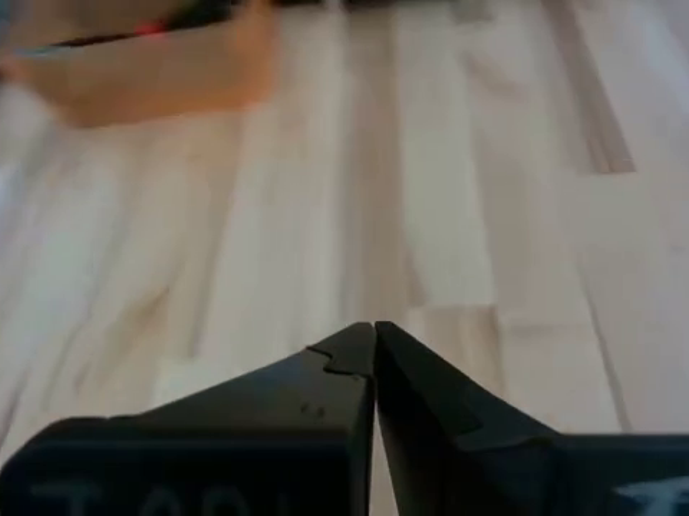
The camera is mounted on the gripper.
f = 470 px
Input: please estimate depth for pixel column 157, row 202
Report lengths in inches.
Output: roughly 11.9 inches
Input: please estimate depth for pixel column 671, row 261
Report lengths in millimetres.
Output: roughly 234 millimetres
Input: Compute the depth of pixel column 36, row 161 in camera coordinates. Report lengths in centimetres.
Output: roughly 34.0 centimetres
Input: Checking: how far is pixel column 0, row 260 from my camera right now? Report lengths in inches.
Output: roughly 11.6 inches
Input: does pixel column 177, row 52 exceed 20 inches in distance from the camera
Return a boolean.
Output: false
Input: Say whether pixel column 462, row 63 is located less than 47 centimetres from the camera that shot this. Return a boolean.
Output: true
